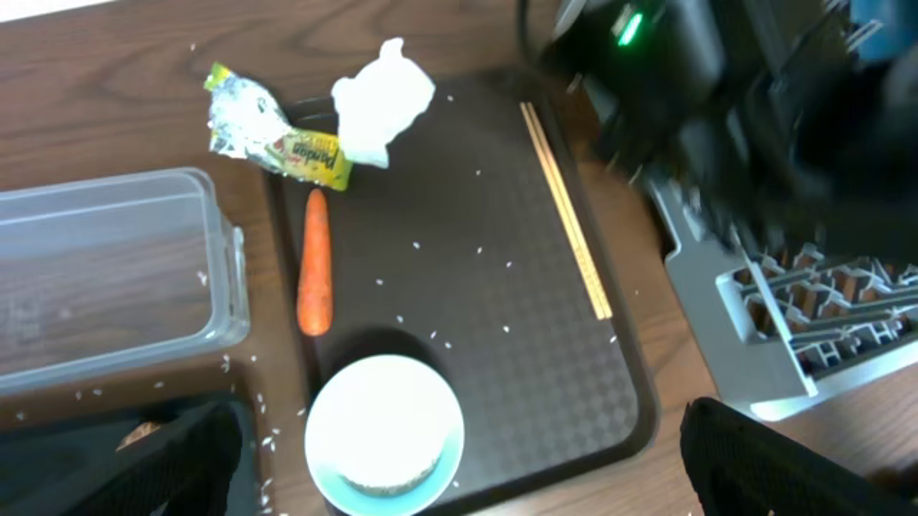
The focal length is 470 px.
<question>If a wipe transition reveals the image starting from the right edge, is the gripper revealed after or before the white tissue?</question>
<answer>before</answer>
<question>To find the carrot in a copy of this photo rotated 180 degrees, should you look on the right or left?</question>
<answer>right</answer>
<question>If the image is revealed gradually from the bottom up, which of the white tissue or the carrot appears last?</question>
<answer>the white tissue</answer>
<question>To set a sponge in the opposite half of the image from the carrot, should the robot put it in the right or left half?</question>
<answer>right</answer>
